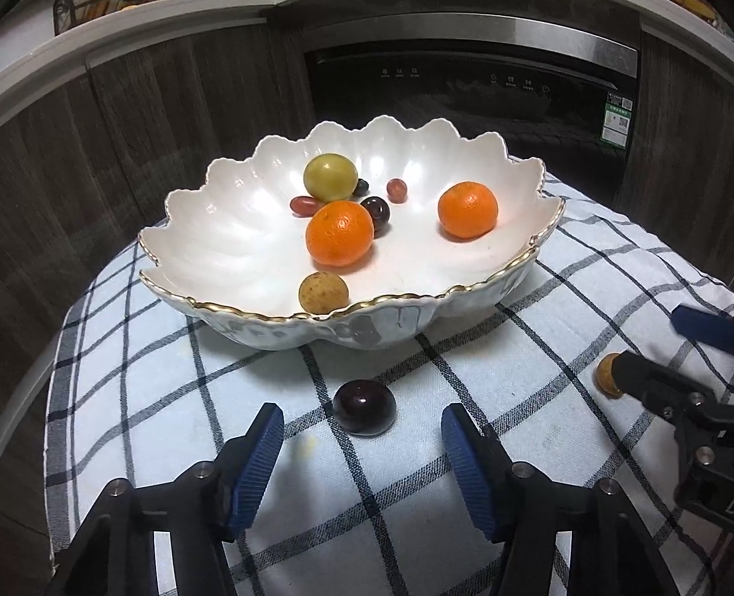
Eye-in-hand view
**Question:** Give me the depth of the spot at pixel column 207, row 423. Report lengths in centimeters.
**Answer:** around 14.2 cm

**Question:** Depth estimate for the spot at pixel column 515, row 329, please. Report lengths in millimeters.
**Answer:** around 172 mm

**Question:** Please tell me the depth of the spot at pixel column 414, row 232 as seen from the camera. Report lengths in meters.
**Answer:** around 0.240 m

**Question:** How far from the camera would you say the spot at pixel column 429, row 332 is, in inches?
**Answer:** around 7.0 in

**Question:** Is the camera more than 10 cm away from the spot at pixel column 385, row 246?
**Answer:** yes

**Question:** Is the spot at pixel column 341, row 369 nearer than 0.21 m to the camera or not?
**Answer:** yes

